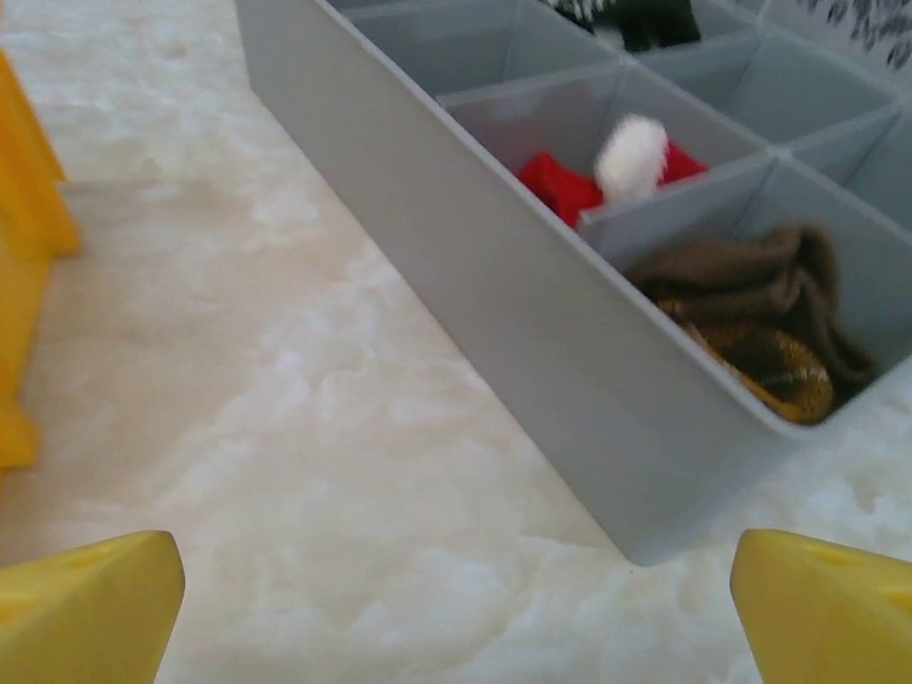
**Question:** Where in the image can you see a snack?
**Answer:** I can't answer that: there isn't a snack in the photo.

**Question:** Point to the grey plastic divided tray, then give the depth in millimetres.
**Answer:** (470, 328), 187 mm

